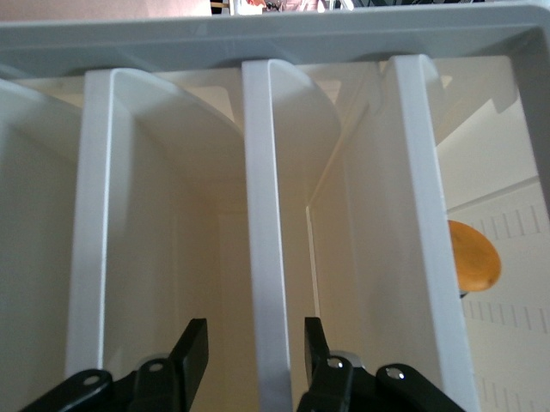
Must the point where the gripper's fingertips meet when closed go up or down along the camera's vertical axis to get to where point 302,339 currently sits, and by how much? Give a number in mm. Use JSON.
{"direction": "down", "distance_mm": 62}

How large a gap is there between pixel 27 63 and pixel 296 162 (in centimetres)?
15.8

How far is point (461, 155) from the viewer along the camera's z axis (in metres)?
0.200

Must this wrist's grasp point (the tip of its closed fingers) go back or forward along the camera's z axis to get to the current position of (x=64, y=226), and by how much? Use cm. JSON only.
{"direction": "forward", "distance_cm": 3.1}

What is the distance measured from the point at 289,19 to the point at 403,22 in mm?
50

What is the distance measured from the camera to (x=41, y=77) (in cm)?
14.9

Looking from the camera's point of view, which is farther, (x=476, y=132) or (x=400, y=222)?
(x=476, y=132)

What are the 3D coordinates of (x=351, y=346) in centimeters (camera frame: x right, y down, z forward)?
(4.8, 8.9, 21.7)

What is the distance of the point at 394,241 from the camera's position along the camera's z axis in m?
0.150

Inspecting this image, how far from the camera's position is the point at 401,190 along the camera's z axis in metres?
0.142

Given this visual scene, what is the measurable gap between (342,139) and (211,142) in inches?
3.19

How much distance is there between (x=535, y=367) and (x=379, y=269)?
0.295ft

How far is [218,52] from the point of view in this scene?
14.4 cm

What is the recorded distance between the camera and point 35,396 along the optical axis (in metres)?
0.168

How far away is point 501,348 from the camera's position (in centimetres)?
18.2

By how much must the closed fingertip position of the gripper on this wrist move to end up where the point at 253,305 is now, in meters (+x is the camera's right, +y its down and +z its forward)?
(0.002, -0.027, -0.041)

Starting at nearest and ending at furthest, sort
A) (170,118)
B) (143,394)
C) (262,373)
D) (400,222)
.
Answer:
(143,394), (262,373), (400,222), (170,118)

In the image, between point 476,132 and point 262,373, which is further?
point 476,132

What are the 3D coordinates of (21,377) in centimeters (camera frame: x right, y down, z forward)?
(-12.5, 8.2, 16.2)

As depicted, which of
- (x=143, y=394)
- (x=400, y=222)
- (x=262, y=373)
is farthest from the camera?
(x=400, y=222)

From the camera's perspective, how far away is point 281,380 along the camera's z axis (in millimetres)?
117

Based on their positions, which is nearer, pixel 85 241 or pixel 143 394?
pixel 143 394

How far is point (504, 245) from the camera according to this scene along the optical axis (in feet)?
0.571

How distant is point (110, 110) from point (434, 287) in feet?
0.479

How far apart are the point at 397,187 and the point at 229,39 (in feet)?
0.313

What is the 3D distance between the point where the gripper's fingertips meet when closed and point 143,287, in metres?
0.059

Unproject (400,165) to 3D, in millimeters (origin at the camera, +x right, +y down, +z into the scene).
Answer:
(53, -19, 143)
